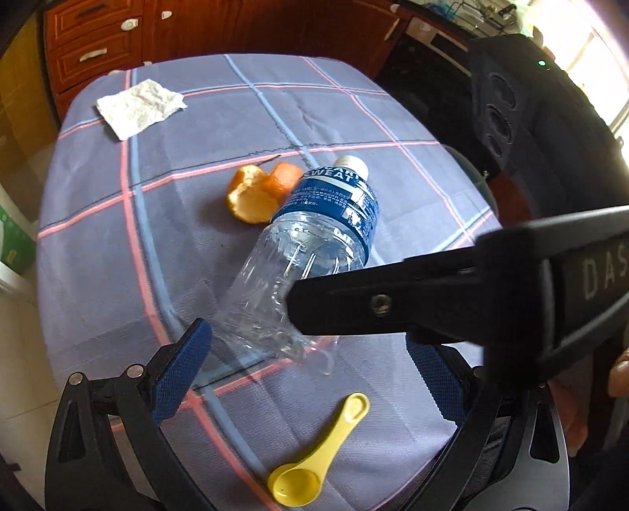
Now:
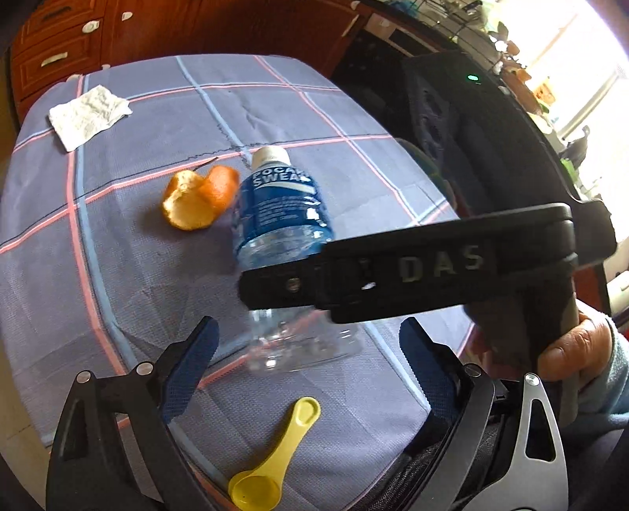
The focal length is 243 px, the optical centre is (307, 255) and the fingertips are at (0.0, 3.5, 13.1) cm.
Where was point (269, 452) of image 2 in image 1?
[315, 446]
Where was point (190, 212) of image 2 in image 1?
[255, 206]
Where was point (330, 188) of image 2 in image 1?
[386, 192]
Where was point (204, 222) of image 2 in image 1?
[269, 216]
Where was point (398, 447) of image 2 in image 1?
[434, 449]
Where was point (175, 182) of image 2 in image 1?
[240, 175]
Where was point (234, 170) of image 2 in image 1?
[298, 168]
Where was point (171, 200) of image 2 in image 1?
[236, 193]
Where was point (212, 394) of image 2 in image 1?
[267, 386]
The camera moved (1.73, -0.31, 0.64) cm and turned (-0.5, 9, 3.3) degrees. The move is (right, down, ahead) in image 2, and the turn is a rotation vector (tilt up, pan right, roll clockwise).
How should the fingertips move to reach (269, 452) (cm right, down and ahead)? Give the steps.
Match in image 1: (315, 446)
Lens distortion: too large to triangulate
Depth by eye ≈ 11.5 cm
Right of the camera ≈ -2.5 cm
Down from the camera ≈ 12.6 cm
Offset = (right, down, depth) - fingertips = (-2.5, 12.6, 11.5) - (0.0, 3.5, 13.1) = (-2.5, 9.1, -1.6) cm
Is that point where the fingertips would close? no
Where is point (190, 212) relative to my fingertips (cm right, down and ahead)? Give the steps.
Match in image 1: (255, 206)
Lens distortion: too large to triangulate
Depth by eye ≈ 15.4 cm
Right of the camera ≈ -8.2 cm
Down from the camera ≈ -3.0 cm
Offset = (right, down, depth) - fingertips = (-8.2, -3.0, 15.4) - (0.0, 3.5, 13.1) = (-8.2, -6.5, 2.3) cm
Is that point where the fingertips would close? no
